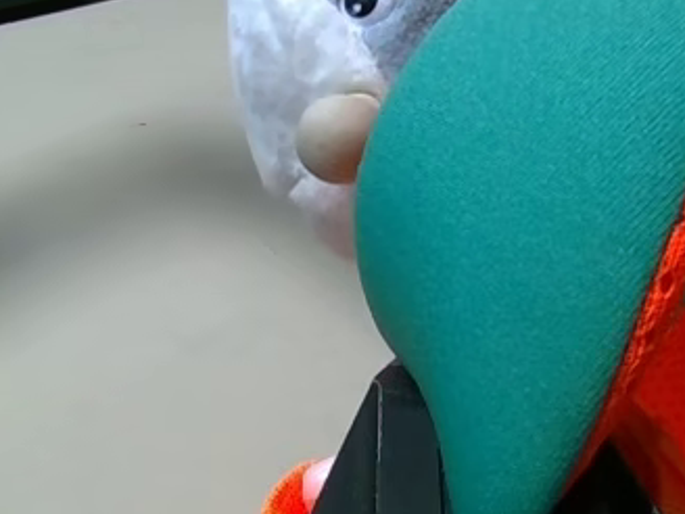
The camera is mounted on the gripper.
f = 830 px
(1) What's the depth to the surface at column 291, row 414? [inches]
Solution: 13.6 inches
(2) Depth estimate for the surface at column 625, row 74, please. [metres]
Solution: 0.071 metres
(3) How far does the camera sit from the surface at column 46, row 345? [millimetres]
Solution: 398 millimetres
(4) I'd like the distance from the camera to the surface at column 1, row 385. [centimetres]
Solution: 37.5 centimetres
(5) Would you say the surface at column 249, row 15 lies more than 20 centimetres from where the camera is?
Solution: no
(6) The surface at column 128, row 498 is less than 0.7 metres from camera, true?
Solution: yes
